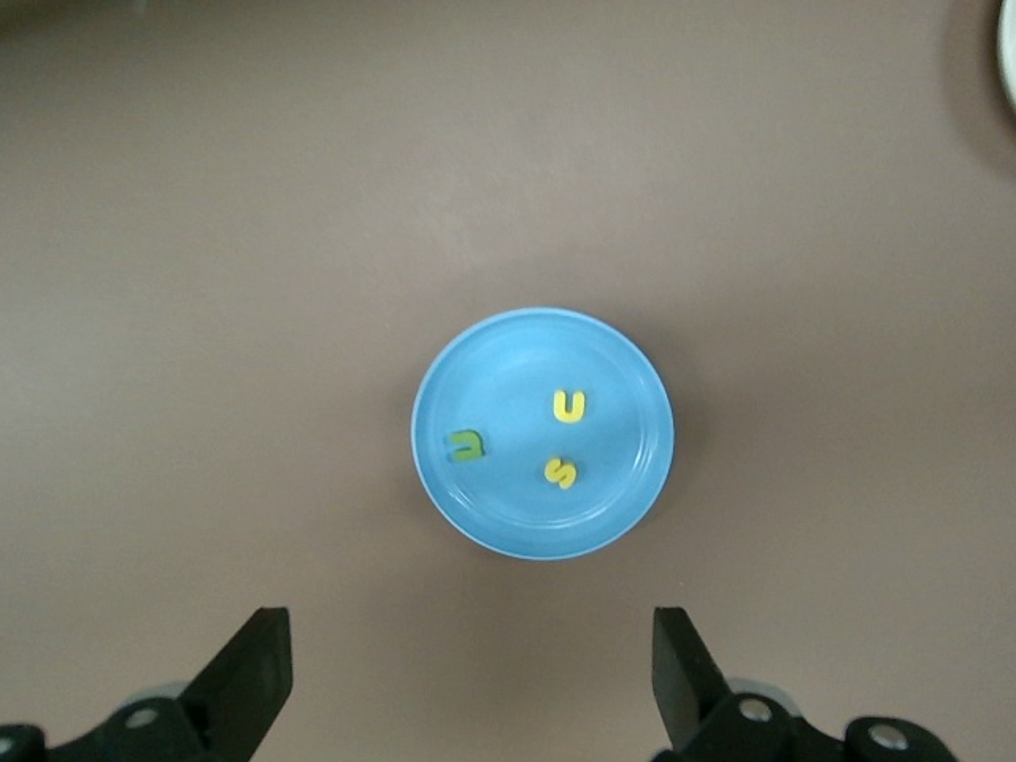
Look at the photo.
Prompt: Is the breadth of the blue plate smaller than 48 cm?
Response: Yes.

